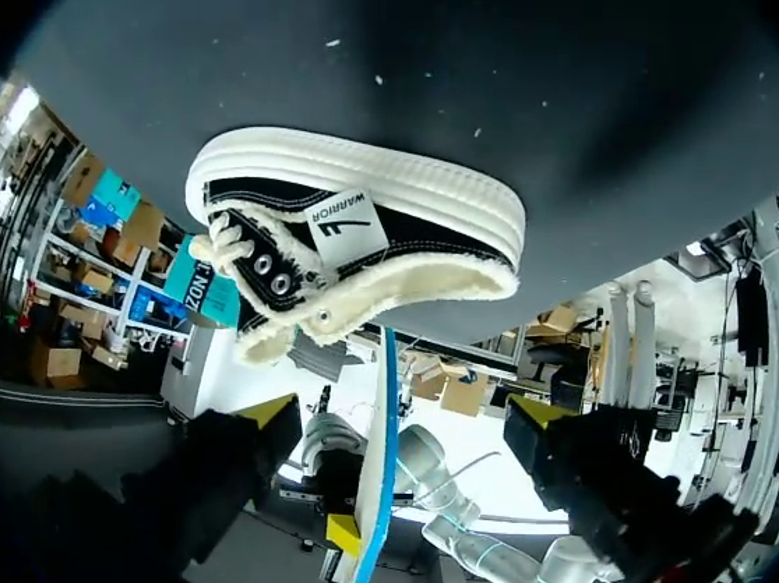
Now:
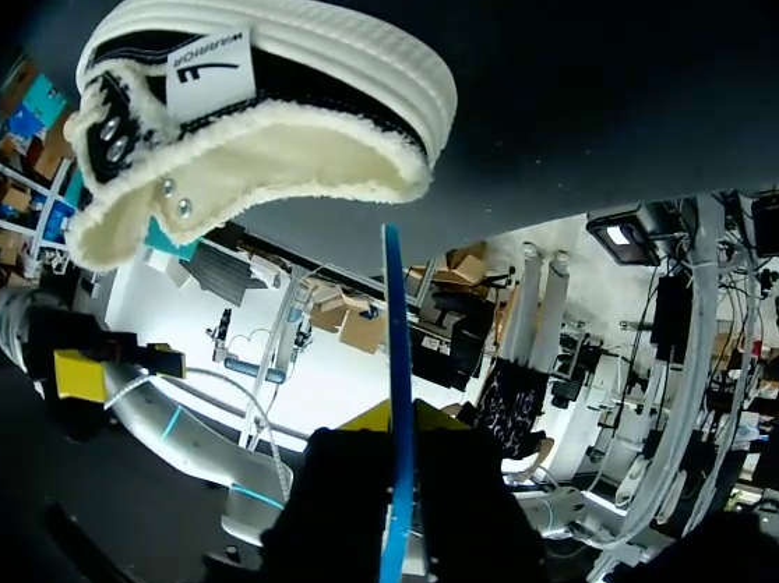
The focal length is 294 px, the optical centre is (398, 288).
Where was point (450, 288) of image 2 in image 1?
[543, 341]
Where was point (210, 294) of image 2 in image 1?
[306, 372]
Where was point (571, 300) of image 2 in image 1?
[661, 328]
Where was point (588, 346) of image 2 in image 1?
[684, 371]
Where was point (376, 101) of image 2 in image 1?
[473, 239]
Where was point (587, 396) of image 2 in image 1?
[689, 423]
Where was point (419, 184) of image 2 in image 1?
[510, 287]
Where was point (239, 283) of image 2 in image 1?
[335, 360]
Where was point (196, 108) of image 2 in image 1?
[344, 255]
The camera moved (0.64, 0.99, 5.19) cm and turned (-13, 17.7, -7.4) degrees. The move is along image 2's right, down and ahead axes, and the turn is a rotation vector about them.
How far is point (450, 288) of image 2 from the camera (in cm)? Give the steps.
Match in image 1: (543, 341)
Lens distortion: too large to triangulate
Depth ≈ 257.8 cm
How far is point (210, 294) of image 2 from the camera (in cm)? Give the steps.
Match in image 1: (306, 372)
Lens distortion: too large to triangulate
Depth ≈ 286.7 cm
